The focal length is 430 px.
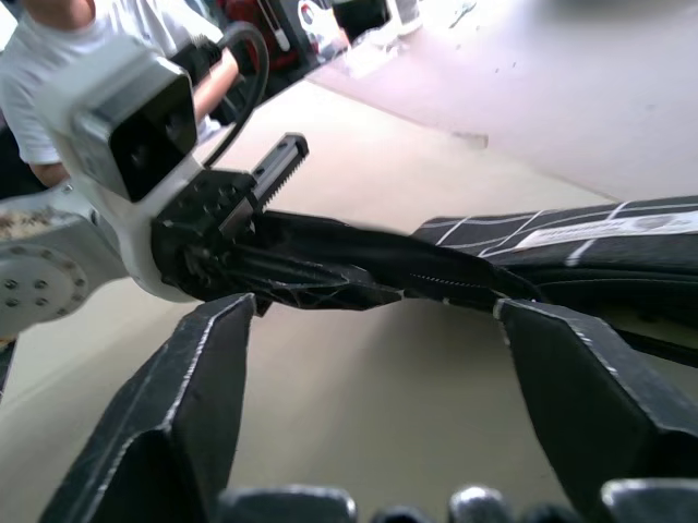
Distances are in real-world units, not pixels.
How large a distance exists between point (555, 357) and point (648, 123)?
25.0 cm

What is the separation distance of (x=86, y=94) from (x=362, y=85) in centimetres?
40.1

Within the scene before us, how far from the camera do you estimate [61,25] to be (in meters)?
0.878

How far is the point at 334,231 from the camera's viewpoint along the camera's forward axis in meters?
0.174

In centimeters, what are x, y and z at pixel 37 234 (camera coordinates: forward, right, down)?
(19.9, -14.3, -1.3)

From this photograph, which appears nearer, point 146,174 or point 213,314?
point 213,314

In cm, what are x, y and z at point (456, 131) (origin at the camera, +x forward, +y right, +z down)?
(34.3, 9.1, -10.5)

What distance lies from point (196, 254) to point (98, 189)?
4.8 cm

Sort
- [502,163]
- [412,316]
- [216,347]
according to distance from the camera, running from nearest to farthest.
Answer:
1. [216,347]
2. [412,316]
3. [502,163]

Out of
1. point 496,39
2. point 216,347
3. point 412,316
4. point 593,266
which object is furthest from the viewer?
point 496,39

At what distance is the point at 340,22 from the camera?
0.675 metres

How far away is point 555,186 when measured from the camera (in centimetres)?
25.3

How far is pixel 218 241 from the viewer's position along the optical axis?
0.177 m

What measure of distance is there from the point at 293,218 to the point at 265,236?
0.017 m

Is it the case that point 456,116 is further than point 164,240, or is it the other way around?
point 456,116

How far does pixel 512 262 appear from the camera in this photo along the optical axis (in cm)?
16.9

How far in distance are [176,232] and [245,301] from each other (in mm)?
97

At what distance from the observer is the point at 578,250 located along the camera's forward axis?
16.3 cm

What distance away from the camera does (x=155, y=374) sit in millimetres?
66

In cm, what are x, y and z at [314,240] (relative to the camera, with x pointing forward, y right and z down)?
(18.0, -1.2, -0.9)

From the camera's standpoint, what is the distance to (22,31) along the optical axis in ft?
2.815

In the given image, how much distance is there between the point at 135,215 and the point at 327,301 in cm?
9.2

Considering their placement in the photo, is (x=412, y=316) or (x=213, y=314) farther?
(x=412, y=316)
